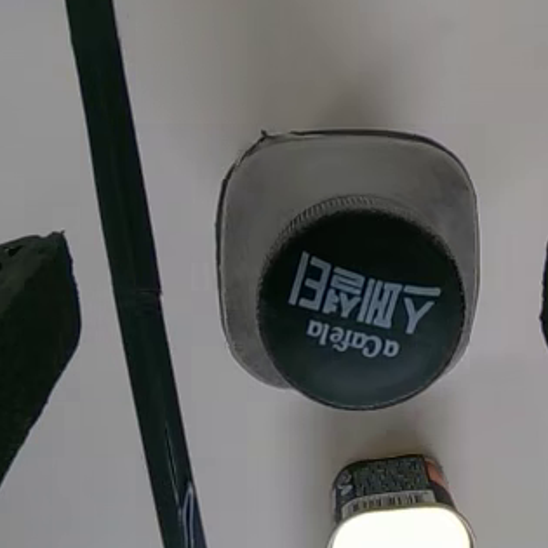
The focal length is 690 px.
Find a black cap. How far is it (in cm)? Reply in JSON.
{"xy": [360, 293], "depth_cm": 12.5}
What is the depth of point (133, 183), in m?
0.282
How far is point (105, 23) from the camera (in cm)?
27.5
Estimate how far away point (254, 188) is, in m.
0.158
